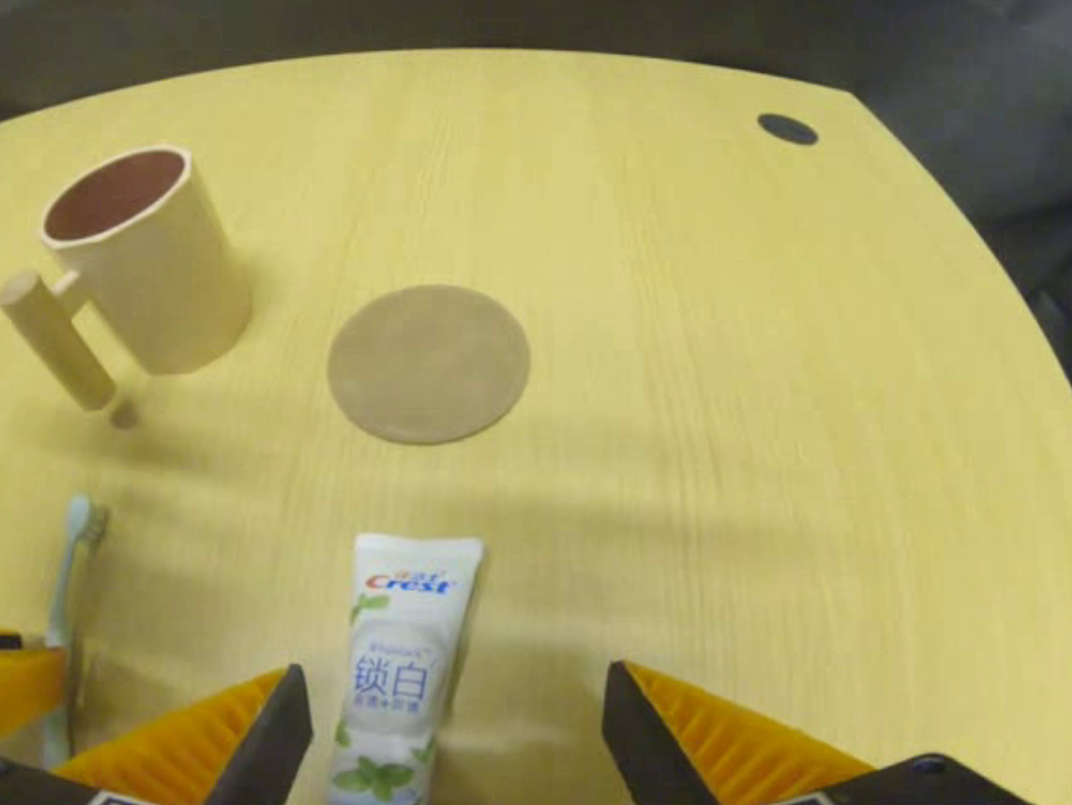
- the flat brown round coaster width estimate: 0.086m
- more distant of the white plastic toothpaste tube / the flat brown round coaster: the flat brown round coaster
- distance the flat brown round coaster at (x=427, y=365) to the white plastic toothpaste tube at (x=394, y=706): 0.154m
